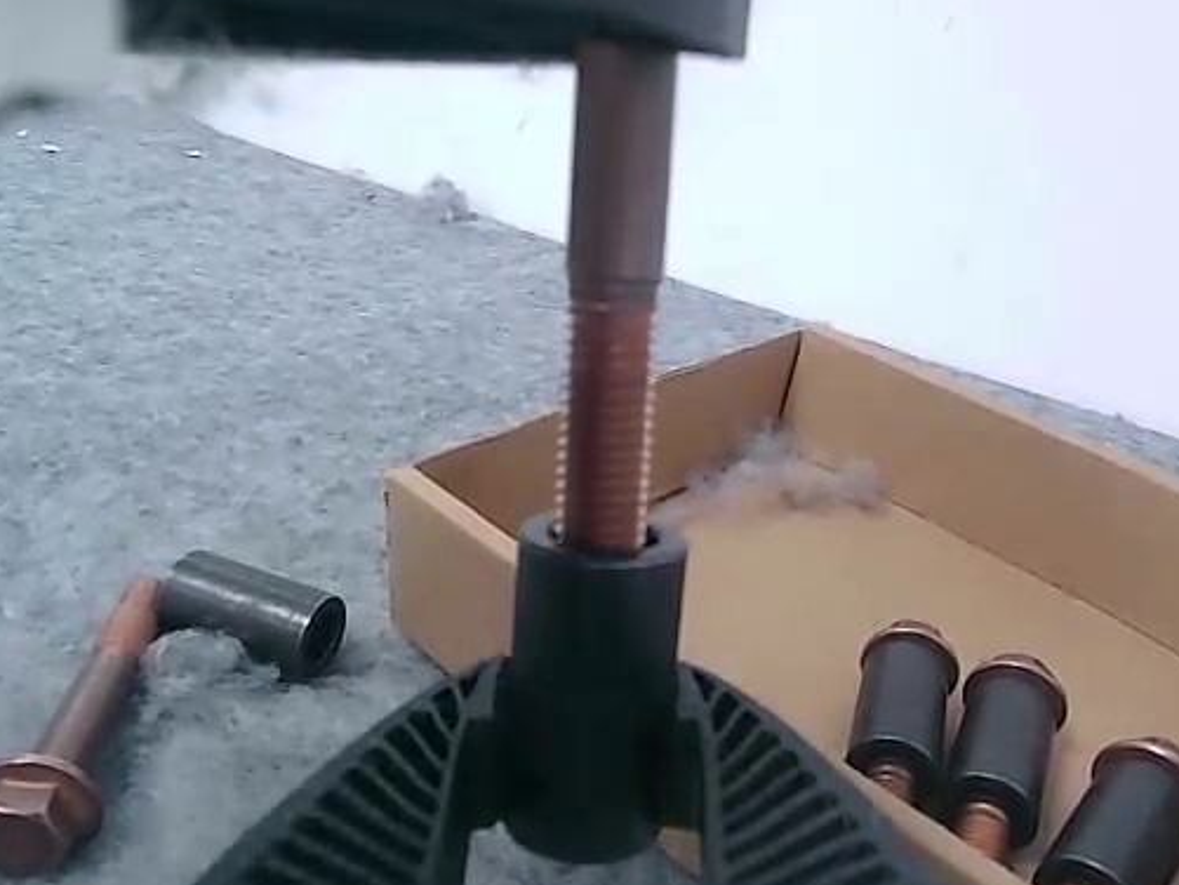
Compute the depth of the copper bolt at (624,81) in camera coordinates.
The copper bolt at (624,81) sits about 10.0 centimeters away.
